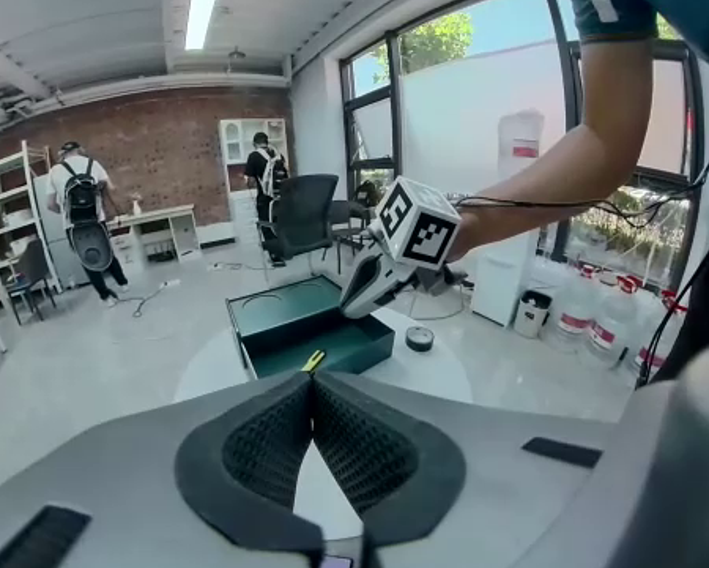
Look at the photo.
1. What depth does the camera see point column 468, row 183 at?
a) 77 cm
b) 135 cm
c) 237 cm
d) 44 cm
c) 237 cm
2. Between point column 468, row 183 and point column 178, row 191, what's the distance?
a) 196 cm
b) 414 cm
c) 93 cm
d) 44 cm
b) 414 cm
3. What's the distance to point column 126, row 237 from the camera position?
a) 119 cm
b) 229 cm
b) 229 cm
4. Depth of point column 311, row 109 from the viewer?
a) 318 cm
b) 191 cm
a) 318 cm
